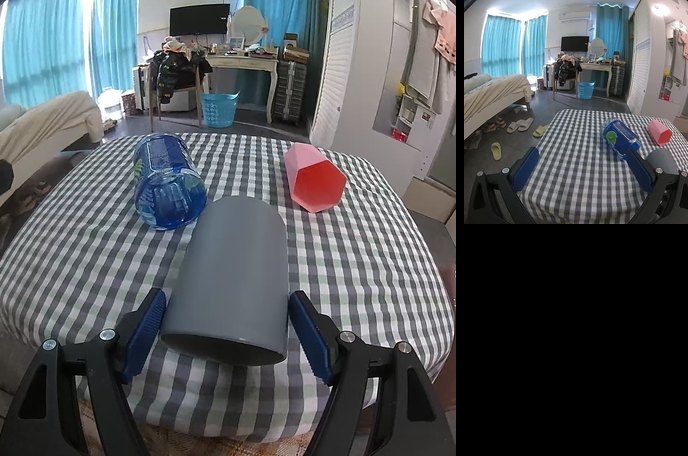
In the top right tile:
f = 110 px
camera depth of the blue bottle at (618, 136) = 239 millimetres
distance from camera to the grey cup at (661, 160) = 146 millimetres
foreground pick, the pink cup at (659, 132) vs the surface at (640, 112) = The pink cup at (659, 132)
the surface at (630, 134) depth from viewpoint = 233 millimetres
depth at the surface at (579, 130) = 353 millimetres
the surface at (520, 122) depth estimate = 1239 millimetres
